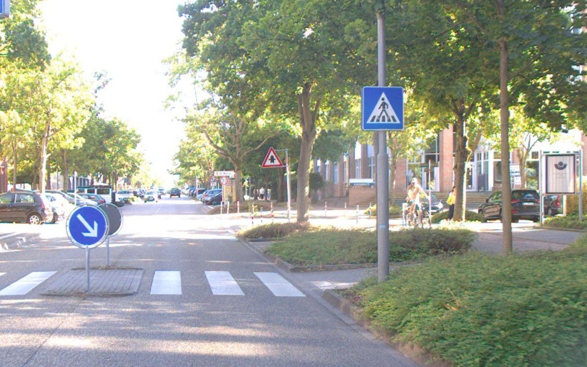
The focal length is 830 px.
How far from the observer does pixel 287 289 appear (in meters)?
14.0

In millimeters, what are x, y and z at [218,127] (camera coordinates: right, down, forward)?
(-5803, -4080, 63810)

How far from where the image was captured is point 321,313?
1140 centimetres

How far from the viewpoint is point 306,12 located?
64.5 feet

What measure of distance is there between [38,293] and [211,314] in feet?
11.4

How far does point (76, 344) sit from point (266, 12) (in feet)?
61.1

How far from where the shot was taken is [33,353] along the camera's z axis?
7825 mm

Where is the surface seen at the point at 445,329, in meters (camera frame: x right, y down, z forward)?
(1.39, 1.28, 7.75)

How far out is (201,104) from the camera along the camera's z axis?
61.1 meters

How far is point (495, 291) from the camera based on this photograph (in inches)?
307

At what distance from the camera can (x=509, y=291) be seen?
772 centimetres

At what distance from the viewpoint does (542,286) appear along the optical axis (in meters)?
7.69

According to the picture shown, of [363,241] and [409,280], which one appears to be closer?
[409,280]

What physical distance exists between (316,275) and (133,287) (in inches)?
170

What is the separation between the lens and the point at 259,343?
8.74m

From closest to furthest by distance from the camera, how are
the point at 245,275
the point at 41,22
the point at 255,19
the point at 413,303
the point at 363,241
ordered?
1. the point at 413,303
2. the point at 245,275
3. the point at 363,241
4. the point at 255,19
5. the point at 41,22

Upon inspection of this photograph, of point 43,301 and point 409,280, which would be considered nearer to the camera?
point 409,280

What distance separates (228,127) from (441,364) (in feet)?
171

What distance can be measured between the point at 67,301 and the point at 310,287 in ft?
14.3

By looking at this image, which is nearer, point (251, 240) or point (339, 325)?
point (339, 325)

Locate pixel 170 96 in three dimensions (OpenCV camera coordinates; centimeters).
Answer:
(-807, -546, 5451)

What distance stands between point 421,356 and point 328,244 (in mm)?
10693

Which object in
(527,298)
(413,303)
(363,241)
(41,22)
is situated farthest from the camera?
(41,22)
